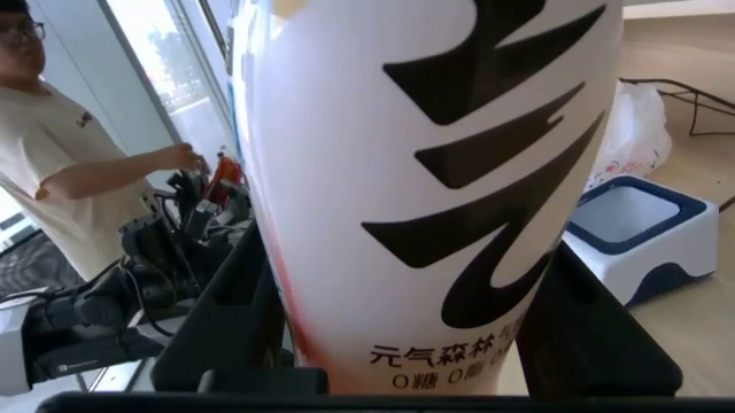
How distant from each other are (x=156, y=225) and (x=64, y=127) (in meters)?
0.84

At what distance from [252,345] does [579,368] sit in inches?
2.37

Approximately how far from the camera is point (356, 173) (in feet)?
0.18

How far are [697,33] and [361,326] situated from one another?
78.0 centimetres

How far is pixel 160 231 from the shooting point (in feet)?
1.63

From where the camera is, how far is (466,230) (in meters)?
0.06

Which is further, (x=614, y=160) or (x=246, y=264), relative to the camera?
(x=614, y=160)

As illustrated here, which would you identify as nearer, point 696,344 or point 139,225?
point 696,344

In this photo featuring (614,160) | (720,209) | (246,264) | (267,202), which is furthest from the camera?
(614,160)

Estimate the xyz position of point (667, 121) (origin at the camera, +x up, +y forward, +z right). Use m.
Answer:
(0.136, 0.596, 0.484)

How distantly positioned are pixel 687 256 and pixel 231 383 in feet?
1.27

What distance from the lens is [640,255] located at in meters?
0.30

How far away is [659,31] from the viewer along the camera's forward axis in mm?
644

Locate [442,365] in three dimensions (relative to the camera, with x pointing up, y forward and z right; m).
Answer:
(-0.033, 0.078, 0.016)

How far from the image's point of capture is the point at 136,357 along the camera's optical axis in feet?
1.80

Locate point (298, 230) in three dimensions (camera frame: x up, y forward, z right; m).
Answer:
(-0.004, 0.064, -0.011)

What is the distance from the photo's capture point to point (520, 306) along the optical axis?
0.253 ft

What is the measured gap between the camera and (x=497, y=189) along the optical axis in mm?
58

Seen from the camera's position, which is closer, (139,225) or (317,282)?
(317,282)

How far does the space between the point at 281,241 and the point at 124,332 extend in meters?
0.60

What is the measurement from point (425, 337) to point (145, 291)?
54.9 centimetres

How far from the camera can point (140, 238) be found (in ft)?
1.59

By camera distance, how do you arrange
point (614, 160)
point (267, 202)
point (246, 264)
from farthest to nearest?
point (614, 160) → point (246, 264) → point (267, 202)
